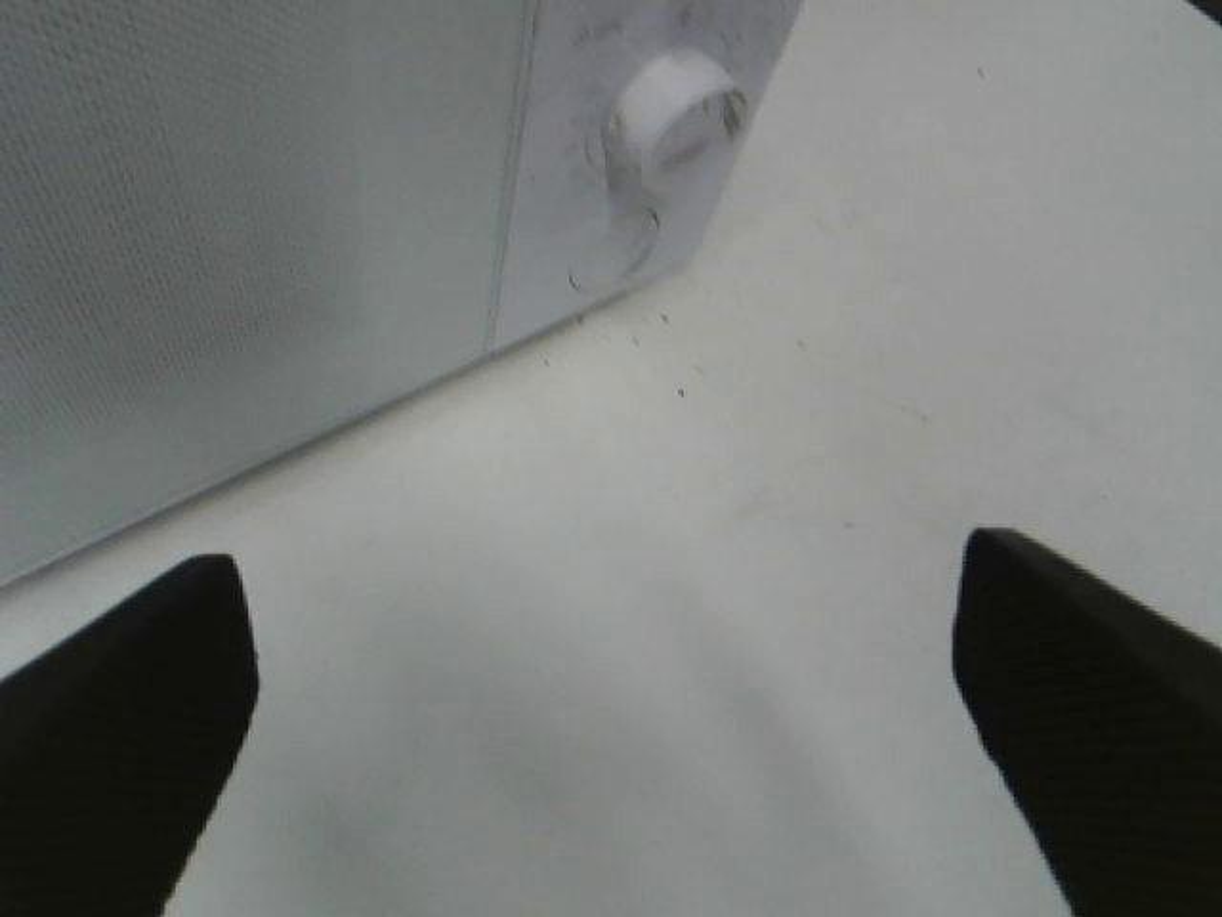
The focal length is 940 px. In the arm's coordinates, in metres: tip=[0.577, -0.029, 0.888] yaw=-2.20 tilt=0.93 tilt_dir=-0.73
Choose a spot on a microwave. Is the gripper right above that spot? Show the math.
Microwave: pixel (287, 211)
Going straight down, the gripper lands at: (514, 847)
Offset right in the picture ≈ -0.066 m
Offset up in the picture ≈ 0.116 m
Picture right, in the arm's axes = (cos(yaw), sin(yaw)) = (cos(-2.20), sin(-2.20)) = (-0.589, -0.808)
Picture up, in the arm's axes = (-sin(yaw), cos(yaw)) = (0.808, -0.589)
Move = offset right * picture right + offset up * picture up = -0.066 * (-0.589, -0.808) + 0.116 * (0.808, -0.589) = (0.133, -0.015) m
Goal = tip + move = (0.577, -0.029) + (0.133, -0.015) = (0.710, -0.044) m
Length of the move = sqrt(0.133^2 + (-0.015)^2) = 0.134 m
Lined up (within 0.02 m)? 0.134 >= 0.02, so no
